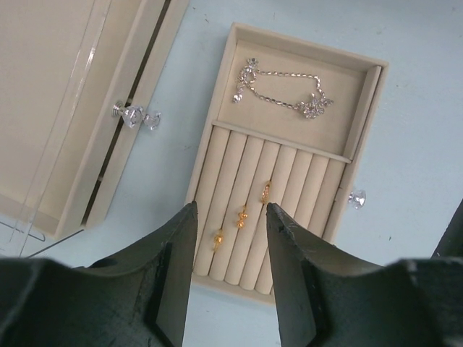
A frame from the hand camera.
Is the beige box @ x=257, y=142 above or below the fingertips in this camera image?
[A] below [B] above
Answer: B
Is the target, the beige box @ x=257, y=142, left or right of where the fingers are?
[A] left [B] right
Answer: B
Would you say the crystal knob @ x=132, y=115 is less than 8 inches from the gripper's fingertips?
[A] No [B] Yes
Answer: B
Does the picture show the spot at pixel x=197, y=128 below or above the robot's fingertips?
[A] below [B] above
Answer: B
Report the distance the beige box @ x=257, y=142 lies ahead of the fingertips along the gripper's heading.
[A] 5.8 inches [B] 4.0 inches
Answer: B
